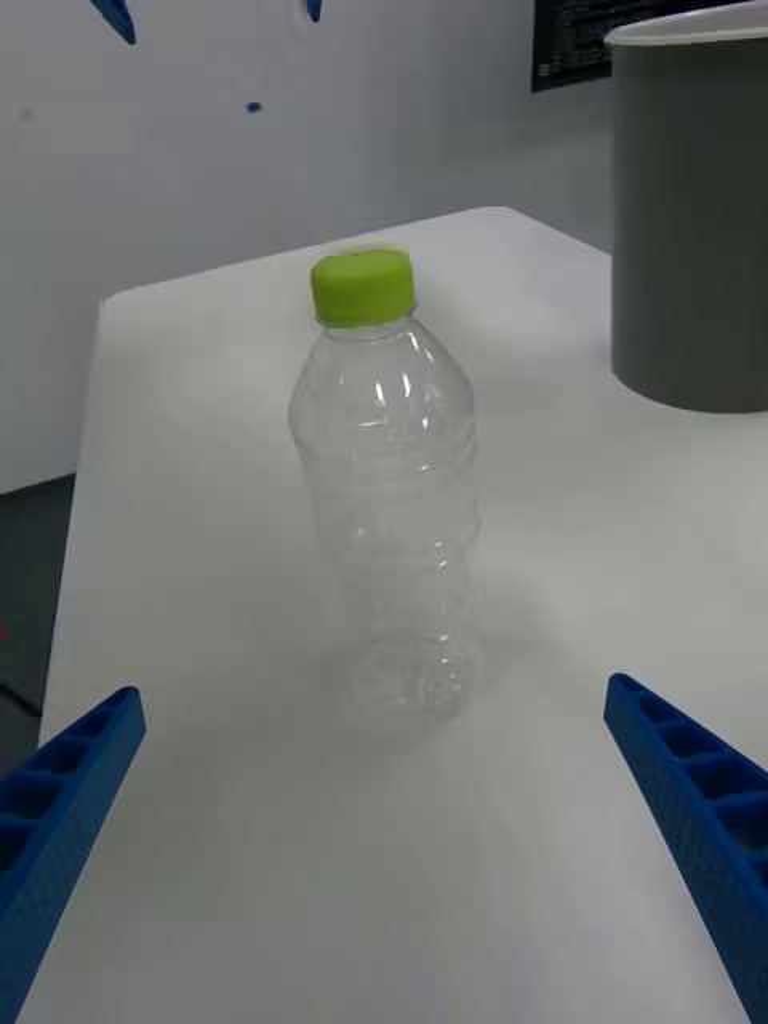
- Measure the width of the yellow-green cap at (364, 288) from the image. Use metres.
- Roughly 0.029 metres
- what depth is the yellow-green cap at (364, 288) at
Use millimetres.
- Roughly 180 millimetres
